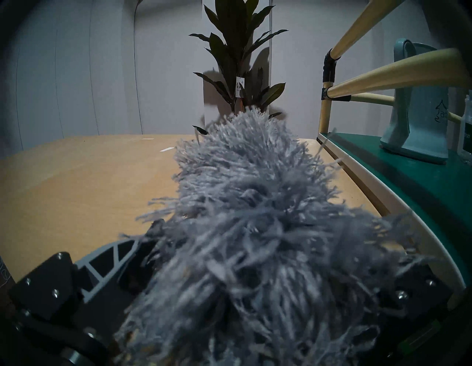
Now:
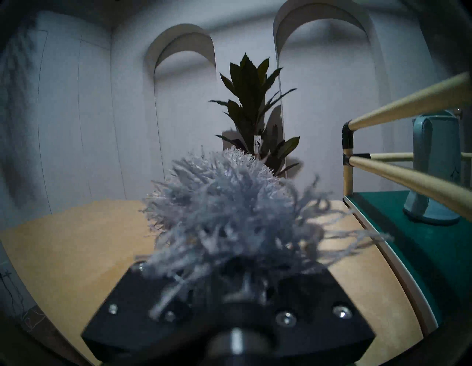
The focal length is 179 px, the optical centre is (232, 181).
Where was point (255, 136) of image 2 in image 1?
[238, 78]
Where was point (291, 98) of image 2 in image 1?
[281, 40]
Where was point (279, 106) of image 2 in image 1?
[268, 49]
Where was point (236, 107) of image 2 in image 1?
[220, 44]
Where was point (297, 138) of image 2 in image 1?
[283, 84]
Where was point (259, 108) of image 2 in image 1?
[245, 47]
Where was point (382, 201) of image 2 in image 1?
[358, 138]
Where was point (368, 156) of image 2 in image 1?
[349, 92]
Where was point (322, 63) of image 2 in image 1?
[318, 12]
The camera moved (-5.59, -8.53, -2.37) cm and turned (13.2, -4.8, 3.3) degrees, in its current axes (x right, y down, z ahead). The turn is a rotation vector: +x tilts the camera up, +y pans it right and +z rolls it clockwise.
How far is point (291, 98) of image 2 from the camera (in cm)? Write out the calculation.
In image 1: (281, 40)
Lens distortion: too large to triangulate
Depth by eye ≈ 144.4 cm
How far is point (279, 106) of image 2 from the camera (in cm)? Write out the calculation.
In image 1: (268, 49)
Lens distortion: too large to triangulate
Depth by eye ≈ 130.2 cm
